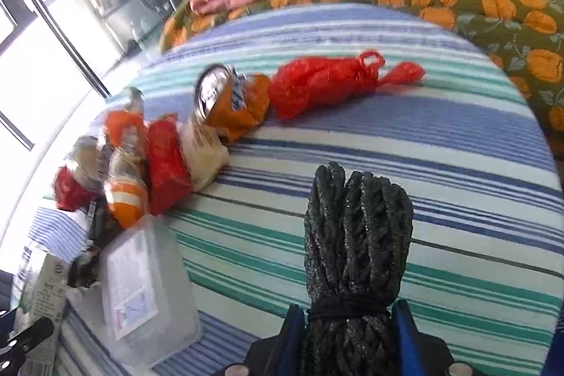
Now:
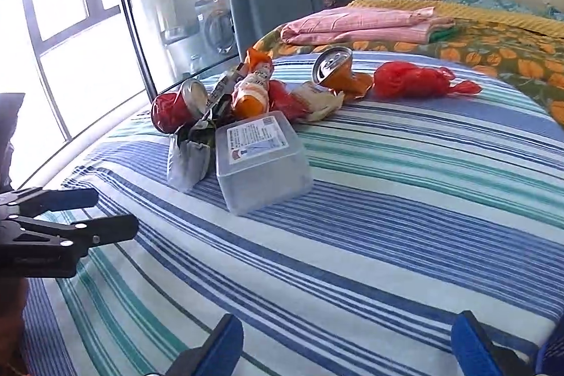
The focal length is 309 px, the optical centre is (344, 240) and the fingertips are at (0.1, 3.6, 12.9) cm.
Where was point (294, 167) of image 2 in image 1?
[169, 335]
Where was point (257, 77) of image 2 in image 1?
[124, 156]
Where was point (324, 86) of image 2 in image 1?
[209, 126]
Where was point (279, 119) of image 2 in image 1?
[149, 241]
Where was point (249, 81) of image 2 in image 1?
[115, 170]
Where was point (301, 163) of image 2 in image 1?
[176, 326]
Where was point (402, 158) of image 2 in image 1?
[299, 265]
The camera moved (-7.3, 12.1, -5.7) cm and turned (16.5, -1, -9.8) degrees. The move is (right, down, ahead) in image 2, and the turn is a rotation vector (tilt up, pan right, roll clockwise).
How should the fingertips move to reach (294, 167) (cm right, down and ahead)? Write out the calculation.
Same point in image 1: (169, 335)
Lens distortion: large, but it has little effect on this depth
Without the rotation = (169, 335) rotated by (-16.5, 1, 9.8) degrees = (131, 406)
Disparity in y = 406 - 167 = 239 px
Pixels from centre = 406 - 240 = 166 px
Depth = (focal length * move down - pixels from centre * move ahead) / disparity = (309 * 12.1 - 166 * (-5.7)) / 239 = (3738.9 - (-946.2)) / 239 = 4685.1 / 239 = 19.6 cm
Right of the camera: about -3.3 cm
Down from the camera: about -4.8 cm
Offset = (right, down, depth) - fingertips = (-3.3, -4.8, 19.6) - (0.1, 3.6, 12.9) = (-3.4, -8.4, 6.7) cm
Would the fingertips close on that exact spot? no
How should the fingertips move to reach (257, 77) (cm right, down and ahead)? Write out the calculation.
Same point in image 1: (124, 156)
Lens distortion: large, but it has little effect on this depth
Without the rotation = (124, 156) rotated by (-16.5, 1, 9.8) degrees = (152, 214)
Disparity in y = 214 - 77 = 137 px
Pixels from centre = 214 - 240 = -26 px
Depth = (focal length * move down - pixels from centre * move ahead) / disparity = (309 * 12.1 - (-26) * (-5.7)) / 137 = (3738.9 - 148.2) / 137 = 3590.7 / 137 = 26.2 cm
Right of the camera: about -8.5 cm
Down from the camera: about -15.9 cm
Offset = (right, down, depth) - fingertips = (-8.5, -15.9, 26.2) - (0.1, 3.6, 12.9) = (-8.6, -19.5, 13.3) cm
Would the fingertips close on that exact spot? no
